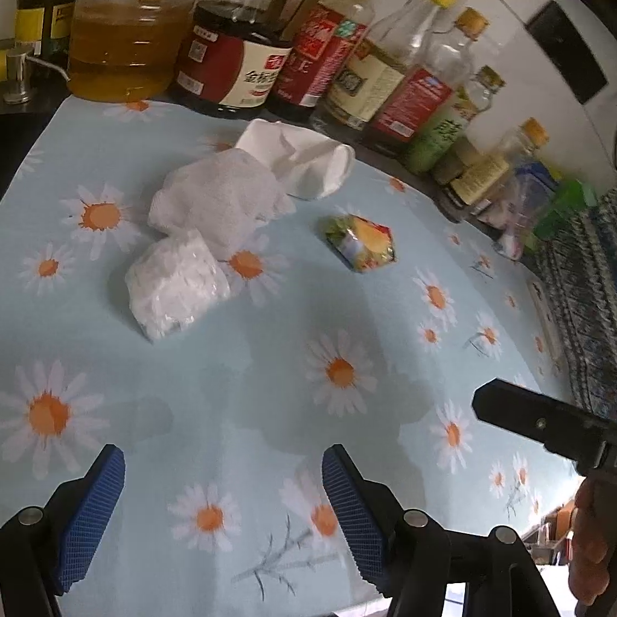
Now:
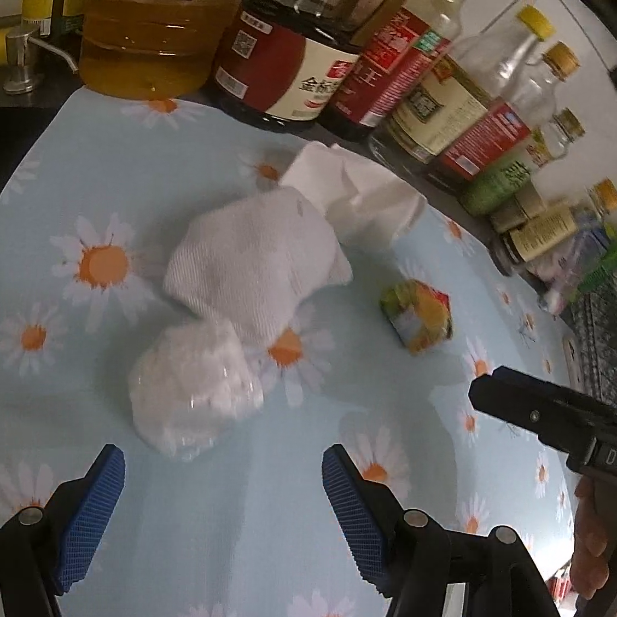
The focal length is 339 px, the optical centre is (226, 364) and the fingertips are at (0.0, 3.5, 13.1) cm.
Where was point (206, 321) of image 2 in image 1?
[181, 233]
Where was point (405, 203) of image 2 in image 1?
[332, 152]
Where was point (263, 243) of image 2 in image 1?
[219, 180]
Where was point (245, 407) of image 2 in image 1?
[215, 291]
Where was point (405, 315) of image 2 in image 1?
[346, 238]
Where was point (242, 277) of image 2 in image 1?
[205, 204]
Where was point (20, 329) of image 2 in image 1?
[37, 262]
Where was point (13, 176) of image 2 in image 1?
[24, 160]
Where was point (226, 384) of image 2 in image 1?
[198, 268]
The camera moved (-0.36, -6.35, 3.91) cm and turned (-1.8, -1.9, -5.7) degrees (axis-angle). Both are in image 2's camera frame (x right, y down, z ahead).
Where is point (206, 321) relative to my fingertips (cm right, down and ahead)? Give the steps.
In image 1: (181, 233)
Lens distortion: too large to triangulate
Depth ≈ 13.5 cm
Right of the camera = (x − centre x) × depth / focal length = (206 − 226) × 13.5 / 339 = -0.8 cm
Down from the camera = (y − centre y) × depth / focal length = (321 − 364) × 13.5 / 339 = -1.7 cm
Offset = (right, down, depth) − fingertips = (-0.8, -1.7, 13.5) − (0.0, 3.5, 13.1) = (-0.8, -5.2, 0.4) cm
Between the fingers? no
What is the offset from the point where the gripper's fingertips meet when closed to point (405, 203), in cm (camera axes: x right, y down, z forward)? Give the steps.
In image 1: (332, 152)
Lens distortion: too large to triangulate
Depth ≈ 16.7 cm
Right of the camera ≈ 10.9 cm
Down from the camera ≈ -9.7 cm
Offset = (right, down, depth) − fingertips = (10.9, -9.7, 16.7) − (0.0, 3.5, 13.1) = (10.9, -13.2, 3.6) cm
Between the fingers? no
